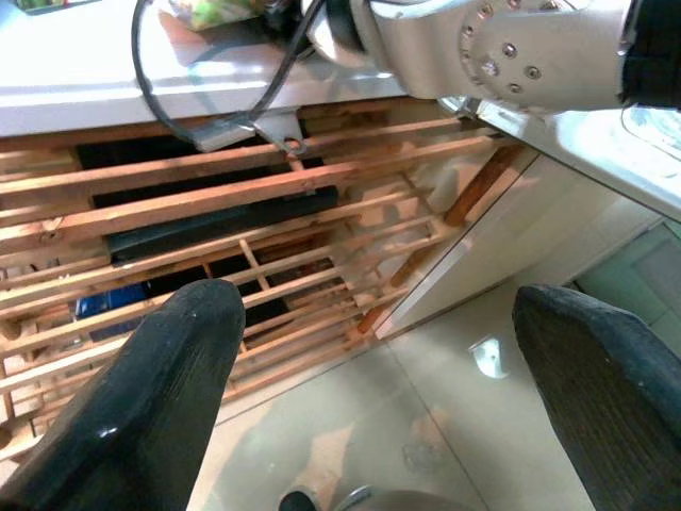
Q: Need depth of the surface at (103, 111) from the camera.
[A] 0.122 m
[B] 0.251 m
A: [B]
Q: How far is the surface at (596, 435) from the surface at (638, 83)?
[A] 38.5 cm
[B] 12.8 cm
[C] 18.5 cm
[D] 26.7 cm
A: [B]
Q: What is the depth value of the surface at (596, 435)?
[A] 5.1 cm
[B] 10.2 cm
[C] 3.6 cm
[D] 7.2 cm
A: [D]
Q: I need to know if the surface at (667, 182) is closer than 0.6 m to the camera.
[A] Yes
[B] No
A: [A]
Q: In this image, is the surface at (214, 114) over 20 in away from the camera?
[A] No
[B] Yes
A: [A]
